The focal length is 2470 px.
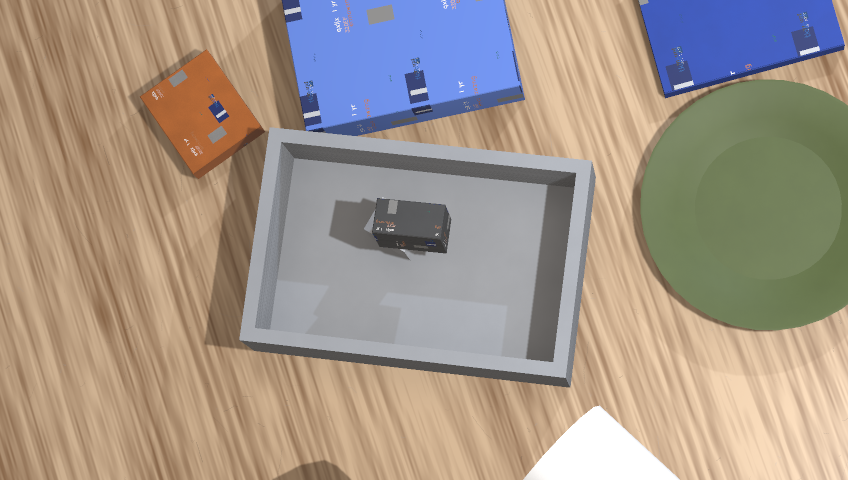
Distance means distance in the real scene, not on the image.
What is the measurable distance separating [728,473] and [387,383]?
32.6cm

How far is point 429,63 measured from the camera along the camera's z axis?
2299 millimetres

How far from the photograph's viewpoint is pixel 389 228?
2.23 metres

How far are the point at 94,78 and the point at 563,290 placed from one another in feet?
1.69

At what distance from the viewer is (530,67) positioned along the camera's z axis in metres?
2.35

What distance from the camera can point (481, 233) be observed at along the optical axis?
232.0 cm

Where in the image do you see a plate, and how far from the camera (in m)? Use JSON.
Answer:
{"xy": [753, 204], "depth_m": 2.294}

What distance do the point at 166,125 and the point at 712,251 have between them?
0.53m

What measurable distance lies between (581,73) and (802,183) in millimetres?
232

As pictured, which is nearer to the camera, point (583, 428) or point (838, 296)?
point (583, 428)

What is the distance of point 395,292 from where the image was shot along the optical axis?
2.32 m

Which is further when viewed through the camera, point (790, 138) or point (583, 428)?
point (790, 138)

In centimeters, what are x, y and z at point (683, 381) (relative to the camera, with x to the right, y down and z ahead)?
(23.9, 13.0, 227.7)

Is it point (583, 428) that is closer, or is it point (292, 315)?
point (583, 428)

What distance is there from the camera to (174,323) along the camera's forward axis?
2342 millimetres

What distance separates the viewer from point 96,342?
7.704 ft

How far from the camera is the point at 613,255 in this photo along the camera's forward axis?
90.75 inches

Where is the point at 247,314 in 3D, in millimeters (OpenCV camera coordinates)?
(-161, 68, 2259)
